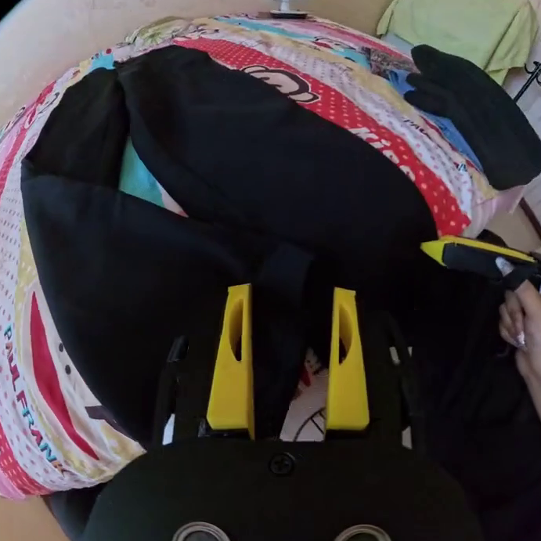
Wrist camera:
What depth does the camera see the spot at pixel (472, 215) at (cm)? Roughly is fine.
31 cm.
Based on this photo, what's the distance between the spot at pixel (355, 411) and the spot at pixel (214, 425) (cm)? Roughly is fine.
5 cm.
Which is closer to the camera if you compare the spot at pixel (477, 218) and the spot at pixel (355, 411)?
The spot at pixel (355, 411).
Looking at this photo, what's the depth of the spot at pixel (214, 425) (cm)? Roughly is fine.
6 cm.
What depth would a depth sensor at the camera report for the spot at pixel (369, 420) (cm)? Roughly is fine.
6 cm.
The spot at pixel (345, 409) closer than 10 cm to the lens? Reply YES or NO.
YES.
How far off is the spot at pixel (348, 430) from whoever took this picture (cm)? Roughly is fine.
5 cm.
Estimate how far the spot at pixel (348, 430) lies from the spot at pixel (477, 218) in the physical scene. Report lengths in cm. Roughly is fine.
49 cm.
